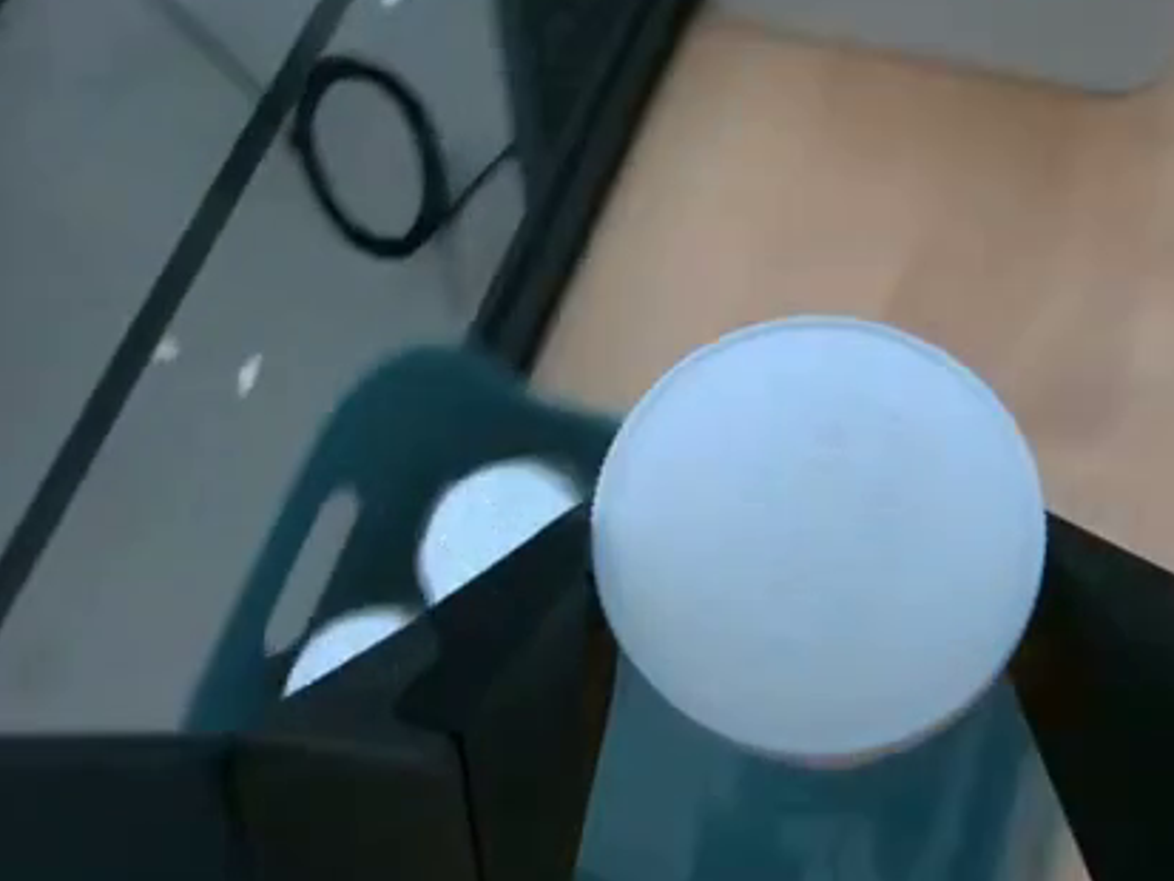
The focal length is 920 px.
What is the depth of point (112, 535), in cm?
132.0
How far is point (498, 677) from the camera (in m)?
0.066
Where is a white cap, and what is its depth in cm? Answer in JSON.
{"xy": [822, 524], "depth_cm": 8.8}
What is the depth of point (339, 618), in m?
0.263
